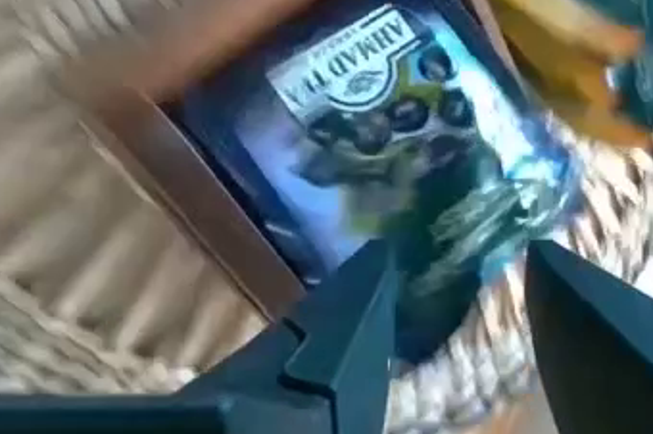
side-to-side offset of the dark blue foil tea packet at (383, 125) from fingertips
17 mm left to line up with the dark blue foil tea packet at (383, 125).
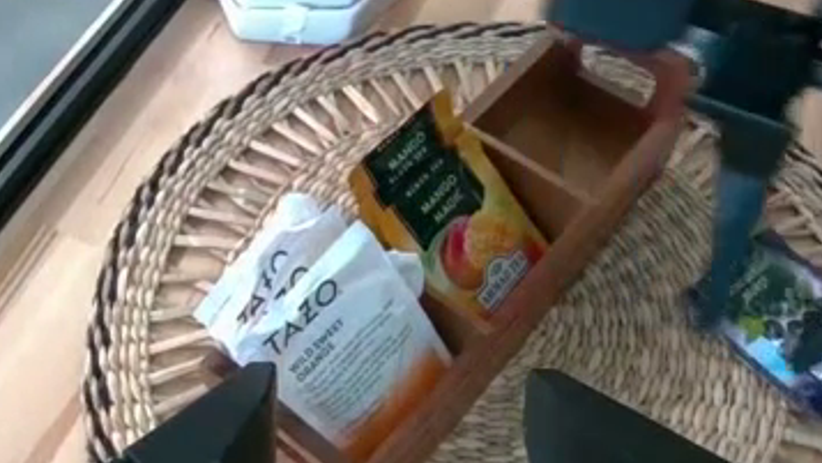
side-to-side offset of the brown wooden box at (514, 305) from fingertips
55 mm right to line up with the brown wooden box at (514, 305).
